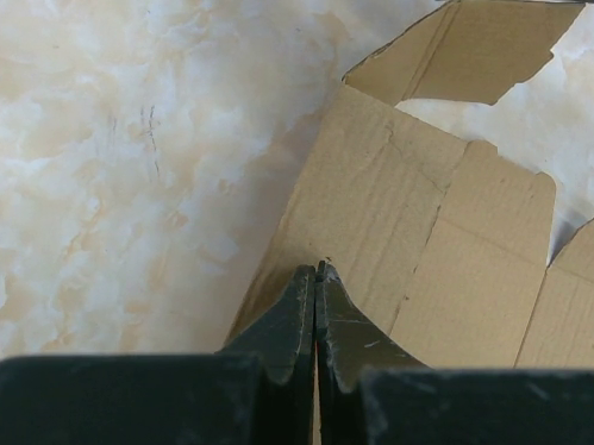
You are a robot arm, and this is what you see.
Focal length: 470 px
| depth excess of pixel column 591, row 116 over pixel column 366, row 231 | 118 mm |
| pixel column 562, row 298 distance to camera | 258 mm |
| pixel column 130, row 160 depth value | 234 mm |
